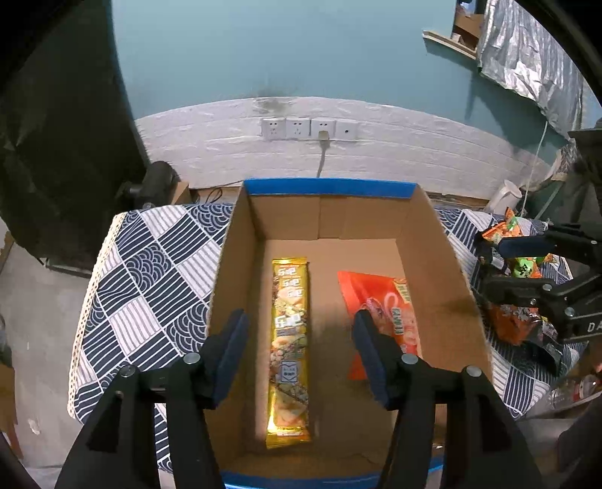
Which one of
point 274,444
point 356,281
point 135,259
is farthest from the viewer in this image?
point 135,259

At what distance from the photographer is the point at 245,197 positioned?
0.900 feet

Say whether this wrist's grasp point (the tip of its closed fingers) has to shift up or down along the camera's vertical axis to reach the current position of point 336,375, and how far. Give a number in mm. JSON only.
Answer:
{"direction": "down", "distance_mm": 105}

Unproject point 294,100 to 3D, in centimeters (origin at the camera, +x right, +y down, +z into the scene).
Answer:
(-1.6, -50.1, 63.8)

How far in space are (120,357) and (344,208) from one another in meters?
0.379

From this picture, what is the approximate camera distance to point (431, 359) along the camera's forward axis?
0.218m

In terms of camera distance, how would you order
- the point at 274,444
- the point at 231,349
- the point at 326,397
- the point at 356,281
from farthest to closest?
the point at 356,281
the point at 326,397
the point at 274,444
the point at 231,349

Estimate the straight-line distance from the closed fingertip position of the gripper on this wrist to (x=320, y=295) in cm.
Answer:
17.2

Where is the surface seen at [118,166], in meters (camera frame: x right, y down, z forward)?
(-0.645, -0.309, 0.592)

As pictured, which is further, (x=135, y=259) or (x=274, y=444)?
(x=135, y=259)

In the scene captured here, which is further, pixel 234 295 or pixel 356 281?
pixel 356 281

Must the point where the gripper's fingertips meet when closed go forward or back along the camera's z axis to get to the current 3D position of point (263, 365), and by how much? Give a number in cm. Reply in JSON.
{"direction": "forward", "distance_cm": 11.2}

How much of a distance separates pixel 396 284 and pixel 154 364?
0.337 meters

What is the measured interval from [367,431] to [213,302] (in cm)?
21.5

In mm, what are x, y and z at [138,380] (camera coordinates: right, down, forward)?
(-57, 45, 58)

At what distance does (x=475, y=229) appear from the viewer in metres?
0.366

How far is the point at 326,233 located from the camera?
1.119ft

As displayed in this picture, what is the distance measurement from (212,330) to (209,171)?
852mm

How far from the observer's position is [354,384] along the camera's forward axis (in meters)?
0.230

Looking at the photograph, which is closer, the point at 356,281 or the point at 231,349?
the point at 231,349

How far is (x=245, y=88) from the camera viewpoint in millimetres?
592

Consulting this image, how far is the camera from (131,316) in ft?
0.876

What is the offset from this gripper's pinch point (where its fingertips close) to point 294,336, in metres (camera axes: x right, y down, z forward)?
(-0.005, 0.053, 0.102)

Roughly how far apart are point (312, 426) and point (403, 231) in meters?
0.285

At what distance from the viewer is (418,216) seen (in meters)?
0.266

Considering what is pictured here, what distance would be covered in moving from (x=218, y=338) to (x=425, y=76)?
0.886 meters

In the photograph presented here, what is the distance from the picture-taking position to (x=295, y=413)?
18.4 centimetres
